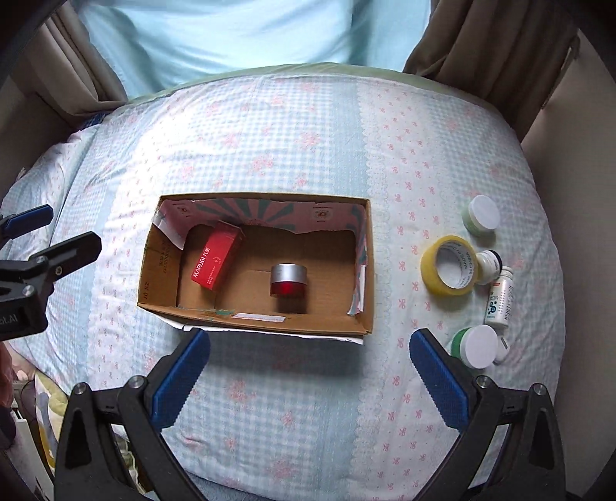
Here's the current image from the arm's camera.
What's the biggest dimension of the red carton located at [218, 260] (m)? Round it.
I'd say 0.10 m.
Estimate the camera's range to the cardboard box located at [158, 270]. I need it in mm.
That's 311 mm.
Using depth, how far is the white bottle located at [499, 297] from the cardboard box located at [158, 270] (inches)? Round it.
22 in or so.
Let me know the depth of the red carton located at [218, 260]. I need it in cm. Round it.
Around 33 cm.
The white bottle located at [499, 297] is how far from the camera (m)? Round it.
Around 0.30 m.
